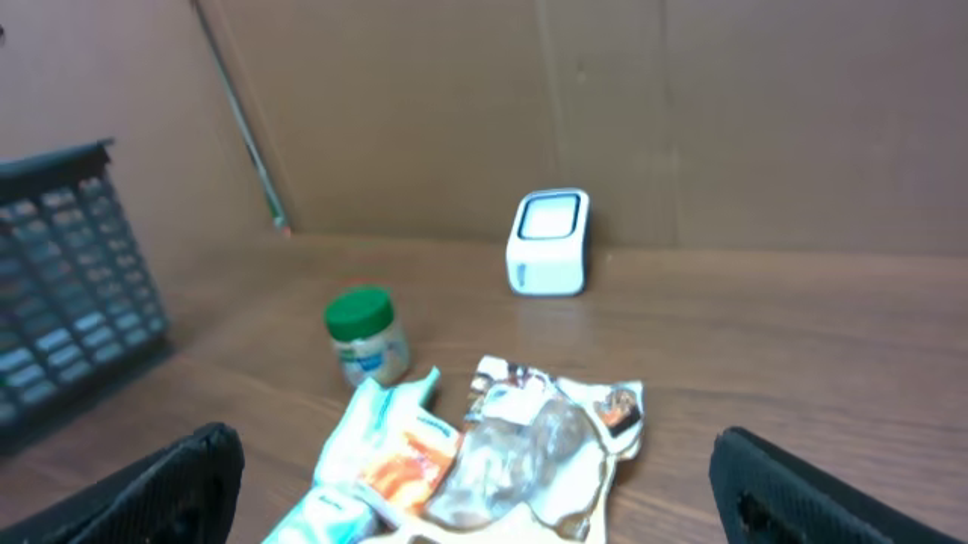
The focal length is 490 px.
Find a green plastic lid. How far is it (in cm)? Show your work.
Position in the image: (357, 316)
Edge pixels: (328, 329), (389, 299)
Size in the image = sqrt((389 - 328)^2 + (329 - 299)^2) = 68 px
Physical size: about 6.3 cm
Distance from the camera = focal length * physical size / size in the image = 490 * 6.3 / 68 = 45.4 cm
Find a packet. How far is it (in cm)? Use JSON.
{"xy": [330, 519], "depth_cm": 32.6}
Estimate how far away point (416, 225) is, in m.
0.875
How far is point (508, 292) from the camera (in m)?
0.615
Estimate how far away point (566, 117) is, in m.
0.628
